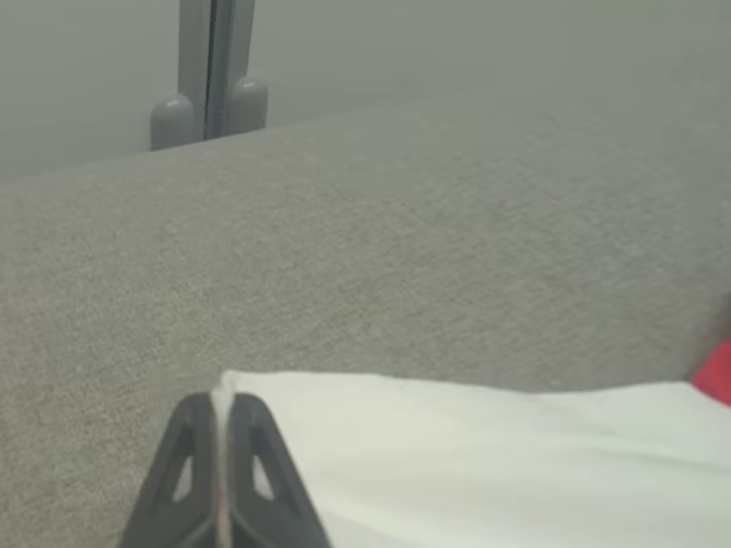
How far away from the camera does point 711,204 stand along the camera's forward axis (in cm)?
28.2

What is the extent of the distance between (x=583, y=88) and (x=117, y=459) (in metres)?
0.322

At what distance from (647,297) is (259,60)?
17.57 inches

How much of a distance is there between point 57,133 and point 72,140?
0.044 feet

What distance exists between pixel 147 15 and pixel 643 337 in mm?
424

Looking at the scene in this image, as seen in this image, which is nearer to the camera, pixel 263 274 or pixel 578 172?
pixel 263 274

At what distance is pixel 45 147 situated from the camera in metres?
0.494

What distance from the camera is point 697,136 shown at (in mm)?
339

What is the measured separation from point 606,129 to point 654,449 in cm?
21.8

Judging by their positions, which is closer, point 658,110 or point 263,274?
point 263,274

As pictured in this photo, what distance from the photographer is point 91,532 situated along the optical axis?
12.5 centimetres

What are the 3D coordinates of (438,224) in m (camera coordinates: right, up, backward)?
(0.024, 0.016, -0.239)

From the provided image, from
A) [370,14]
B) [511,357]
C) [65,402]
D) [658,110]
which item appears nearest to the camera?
[65,402]

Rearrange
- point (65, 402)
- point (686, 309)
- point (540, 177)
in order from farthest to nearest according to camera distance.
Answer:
point (540, 177)
point (686, 309)
point (65, 402)

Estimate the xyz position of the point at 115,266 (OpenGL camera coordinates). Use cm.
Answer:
(-7.5, 0.2, -19.4)

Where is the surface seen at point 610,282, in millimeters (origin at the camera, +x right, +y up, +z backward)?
(74, -3, -227)

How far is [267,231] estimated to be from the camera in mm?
222

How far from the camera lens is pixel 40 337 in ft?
0.541

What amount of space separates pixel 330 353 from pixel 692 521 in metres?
0.086

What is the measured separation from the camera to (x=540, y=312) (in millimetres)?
207

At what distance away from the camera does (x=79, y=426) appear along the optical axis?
0.473ft

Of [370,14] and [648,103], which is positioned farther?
[370,14]

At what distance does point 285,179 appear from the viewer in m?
0.254
